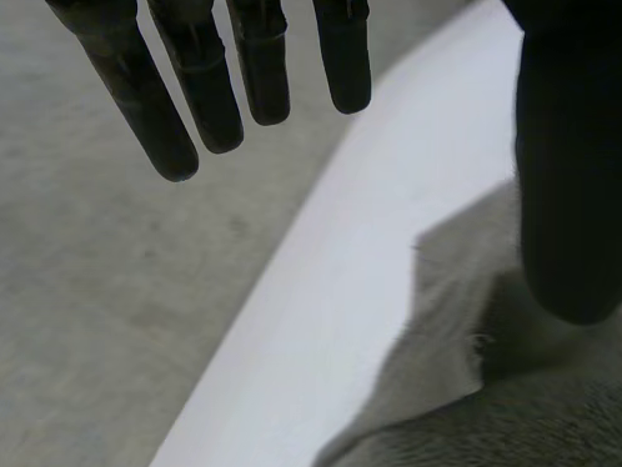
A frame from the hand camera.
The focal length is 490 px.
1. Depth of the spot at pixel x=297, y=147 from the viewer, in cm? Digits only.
84.3
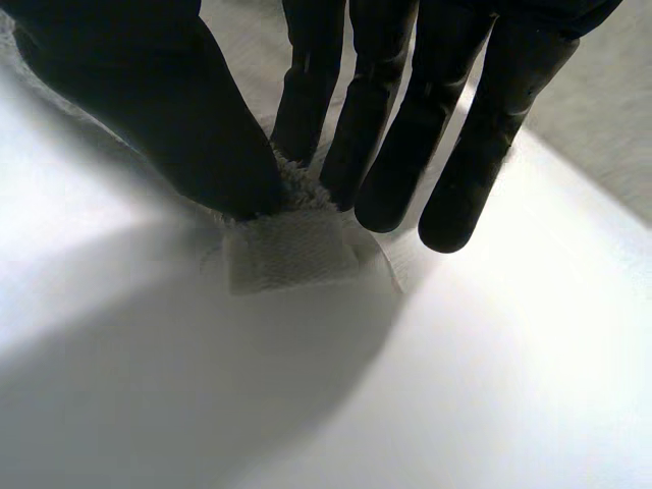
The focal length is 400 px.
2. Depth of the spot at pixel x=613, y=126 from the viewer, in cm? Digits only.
50.5
